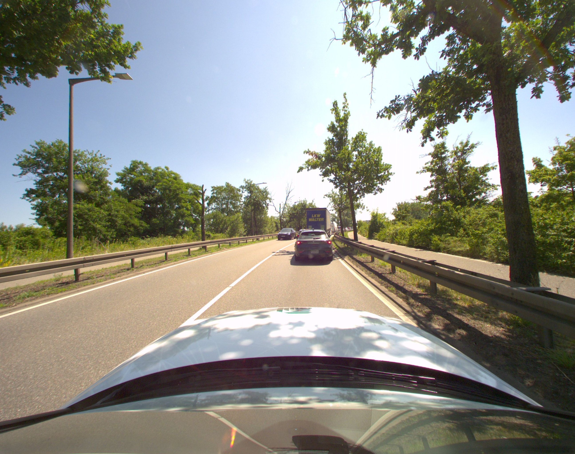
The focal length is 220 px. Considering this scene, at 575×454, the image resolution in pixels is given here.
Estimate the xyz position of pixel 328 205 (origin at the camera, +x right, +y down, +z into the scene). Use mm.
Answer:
(4389, -2361, 25398)

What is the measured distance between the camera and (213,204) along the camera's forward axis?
54497 mm

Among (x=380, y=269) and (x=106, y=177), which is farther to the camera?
(x=106, y=177)

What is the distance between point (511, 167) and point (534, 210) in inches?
208

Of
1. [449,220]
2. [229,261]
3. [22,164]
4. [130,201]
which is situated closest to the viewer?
[229,261]

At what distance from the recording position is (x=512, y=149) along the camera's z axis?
10.7ft

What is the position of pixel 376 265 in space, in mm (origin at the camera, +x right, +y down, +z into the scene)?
(2943, 1345, 7476)

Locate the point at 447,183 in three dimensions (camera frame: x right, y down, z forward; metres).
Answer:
(8.54, -2.26, 11.78)

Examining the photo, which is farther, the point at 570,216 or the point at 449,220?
the point at 449,220

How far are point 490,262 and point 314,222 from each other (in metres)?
20.5

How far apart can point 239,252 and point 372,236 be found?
14.8 metres

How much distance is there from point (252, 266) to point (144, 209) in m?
26.4

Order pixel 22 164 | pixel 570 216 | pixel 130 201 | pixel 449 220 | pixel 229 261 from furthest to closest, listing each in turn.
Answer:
pixel 130 201 > pixel 22 164 > pixel 449 220 > pixel 229 261 > pixel 570 216

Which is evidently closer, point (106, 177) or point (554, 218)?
point (554, 218)

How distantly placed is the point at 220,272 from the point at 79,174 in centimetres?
2248

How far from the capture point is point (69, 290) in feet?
17.6

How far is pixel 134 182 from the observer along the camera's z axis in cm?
2860

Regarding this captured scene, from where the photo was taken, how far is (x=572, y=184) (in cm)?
717

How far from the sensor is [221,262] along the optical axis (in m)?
9.71

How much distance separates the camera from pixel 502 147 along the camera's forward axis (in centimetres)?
334

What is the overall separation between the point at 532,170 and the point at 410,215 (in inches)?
785

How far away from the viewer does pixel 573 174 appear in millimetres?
6595

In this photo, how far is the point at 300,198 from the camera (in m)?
51.5
